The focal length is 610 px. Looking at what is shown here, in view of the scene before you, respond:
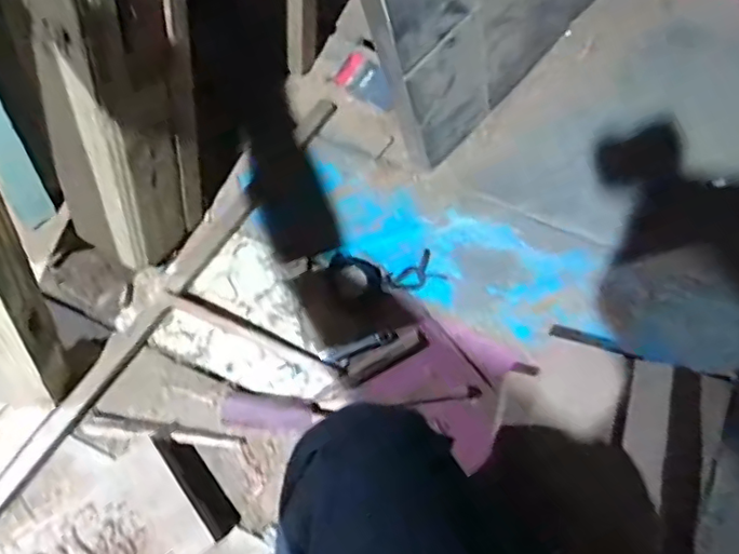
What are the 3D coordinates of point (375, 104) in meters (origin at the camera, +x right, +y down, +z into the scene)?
(0.008, -0.236, 0.823)

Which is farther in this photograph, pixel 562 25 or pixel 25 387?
pixel 562 25

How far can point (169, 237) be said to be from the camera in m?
0.734

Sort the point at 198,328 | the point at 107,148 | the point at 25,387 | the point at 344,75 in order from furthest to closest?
1. the point at 344,75
2. the point at 198,328
3. the point at 25,387
4. the point at 107,148

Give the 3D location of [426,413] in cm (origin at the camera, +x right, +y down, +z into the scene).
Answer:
(6.6, 15.8, 70.3)

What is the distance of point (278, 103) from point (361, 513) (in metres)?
0.552

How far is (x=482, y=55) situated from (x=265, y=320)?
41.1cm

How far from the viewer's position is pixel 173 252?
773 mm

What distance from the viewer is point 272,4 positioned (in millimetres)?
743

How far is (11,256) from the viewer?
1.852 ft

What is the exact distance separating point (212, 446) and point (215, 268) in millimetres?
222

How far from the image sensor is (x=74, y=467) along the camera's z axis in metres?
0.715

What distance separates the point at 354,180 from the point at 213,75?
223mm

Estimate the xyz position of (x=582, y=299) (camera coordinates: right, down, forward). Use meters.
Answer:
(0.256, 0.027, 0.723)

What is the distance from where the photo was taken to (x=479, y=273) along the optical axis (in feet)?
2.456

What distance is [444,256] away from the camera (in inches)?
29.77

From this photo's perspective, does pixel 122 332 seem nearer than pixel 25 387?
No

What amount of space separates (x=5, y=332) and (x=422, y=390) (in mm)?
439

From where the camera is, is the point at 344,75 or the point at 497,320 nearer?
the point at 497,320

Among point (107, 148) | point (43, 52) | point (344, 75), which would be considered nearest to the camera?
point (43, 52)

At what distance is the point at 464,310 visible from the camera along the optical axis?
2.425 feet

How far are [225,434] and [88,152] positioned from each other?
350 millimetres

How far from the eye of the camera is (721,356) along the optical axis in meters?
0.688
